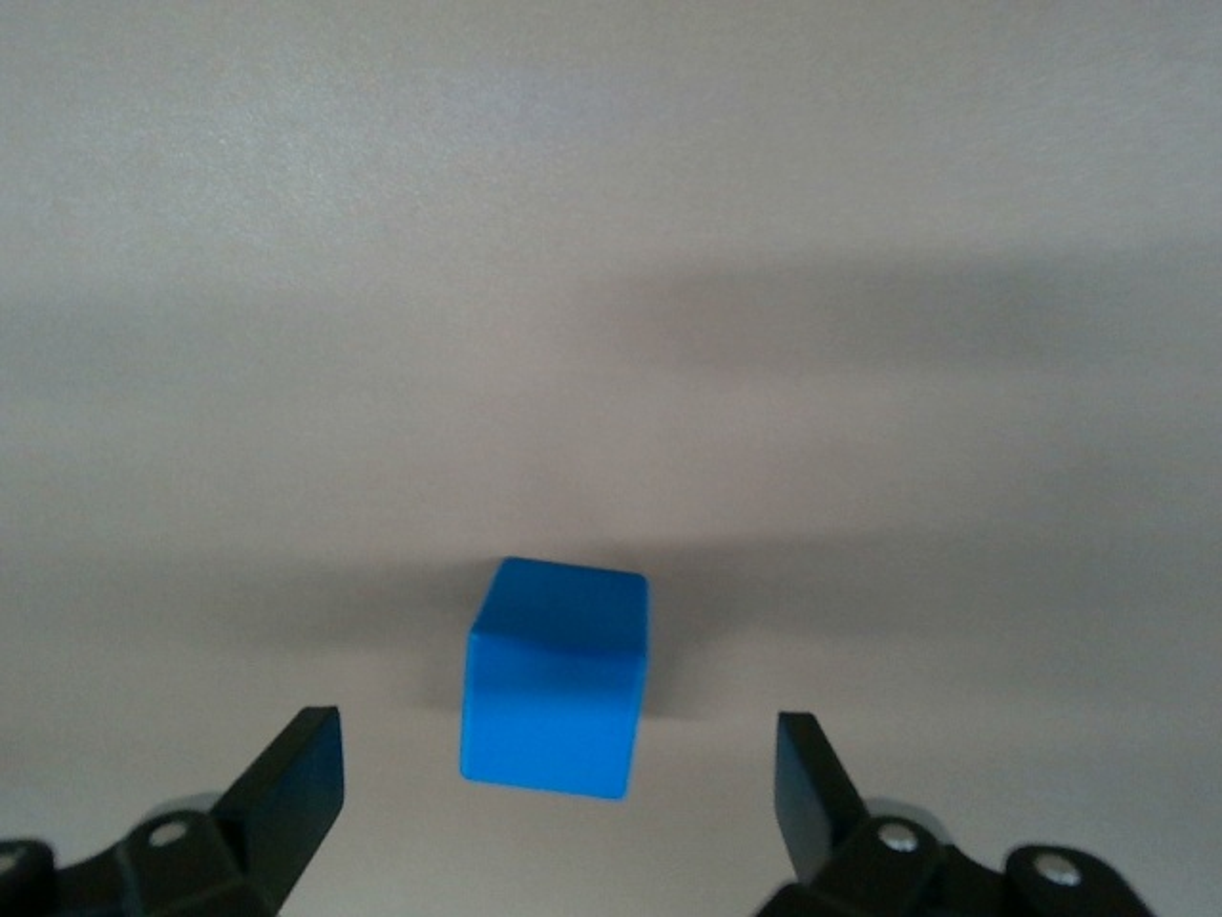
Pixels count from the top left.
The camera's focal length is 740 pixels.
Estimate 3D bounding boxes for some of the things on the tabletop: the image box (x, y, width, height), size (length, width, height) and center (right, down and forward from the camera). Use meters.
1. blue cube: [460, 558, 189, 241], [0.050, 0.048, 0.049], [-0.016, 0.064, 0.228] m

